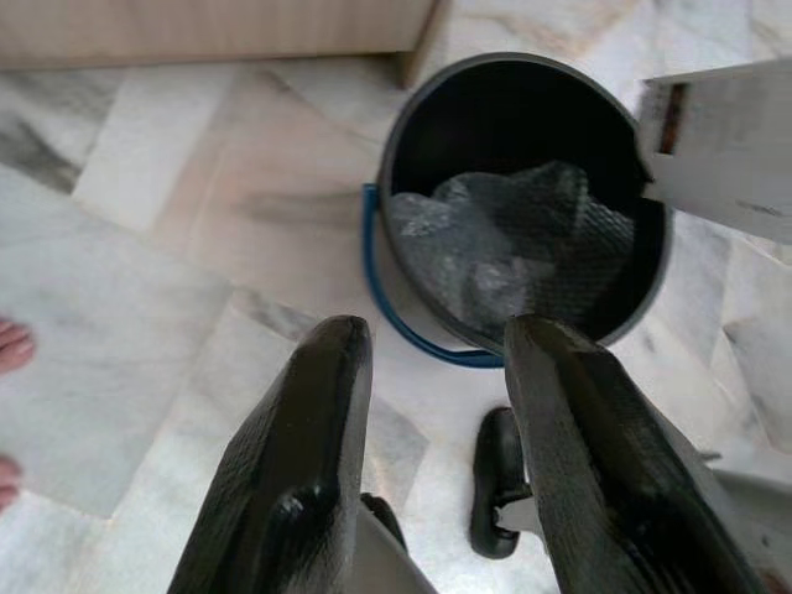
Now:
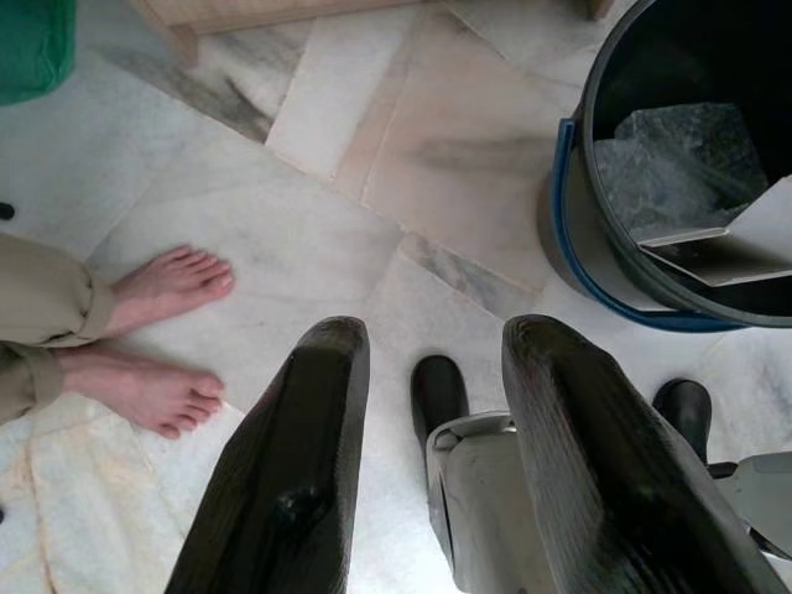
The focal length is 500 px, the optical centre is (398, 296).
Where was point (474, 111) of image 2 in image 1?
[299, 167]
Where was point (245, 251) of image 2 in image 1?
[48, 314]
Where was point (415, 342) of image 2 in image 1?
[251, 397]
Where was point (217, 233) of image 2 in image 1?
[10, 294]
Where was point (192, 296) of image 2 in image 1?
out of view
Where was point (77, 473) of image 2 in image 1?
out of view
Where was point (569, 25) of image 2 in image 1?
[383, 91]
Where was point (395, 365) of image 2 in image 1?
[231, 423]
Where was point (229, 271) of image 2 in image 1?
[27, 337]
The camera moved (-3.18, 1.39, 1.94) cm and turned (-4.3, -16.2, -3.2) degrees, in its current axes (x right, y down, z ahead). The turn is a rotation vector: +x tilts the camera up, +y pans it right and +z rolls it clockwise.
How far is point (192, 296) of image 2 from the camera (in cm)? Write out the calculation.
Match in image 1: out of view, so can't triangulate
Depth by eye ≈ 64.6 cm
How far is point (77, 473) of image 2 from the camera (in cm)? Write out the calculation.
Match in image 1: out of view, so can't triangulate
Depth by eye ≈ 65.6 cm
